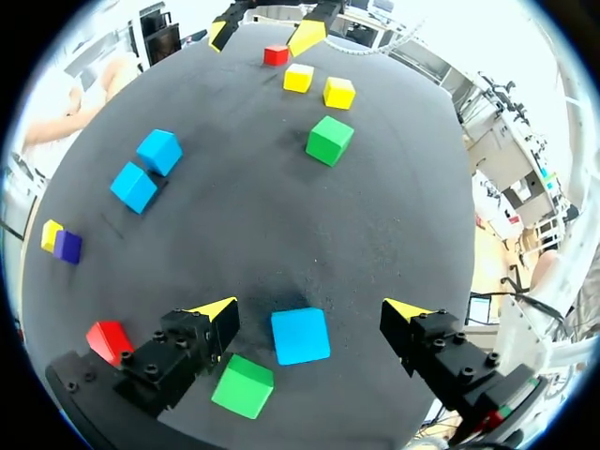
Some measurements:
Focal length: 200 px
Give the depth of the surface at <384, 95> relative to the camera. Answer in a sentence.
The range from the camera to the surface at <384, 95> is 25.5 cm.
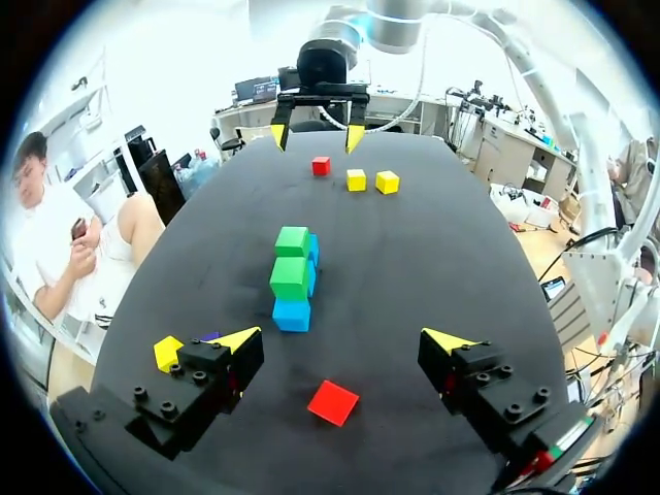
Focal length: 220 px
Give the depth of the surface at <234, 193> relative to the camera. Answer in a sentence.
The range from the camera to the surface at <234, 193> is 41.0 cm.
